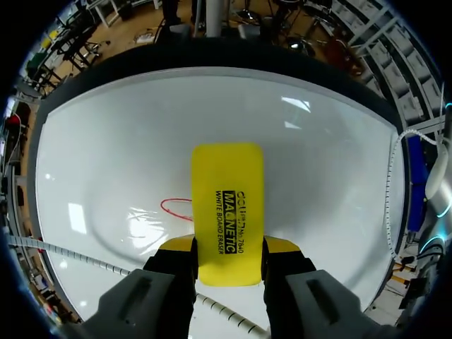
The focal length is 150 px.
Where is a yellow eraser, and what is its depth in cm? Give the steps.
Position in the image: (227, 169)
Edges: (193, 215), (263, 214)
Size in the image = sqrt((263 - 193)^2 + (215 - 214)^2) = 70 px
True size: about 4.3 cm
Depth = focal length * true size / size in the image = 150 * 4.3 / 70 = 9.2 cm
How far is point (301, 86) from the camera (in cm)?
15.1
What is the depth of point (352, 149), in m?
0.153
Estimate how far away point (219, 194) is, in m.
0.089
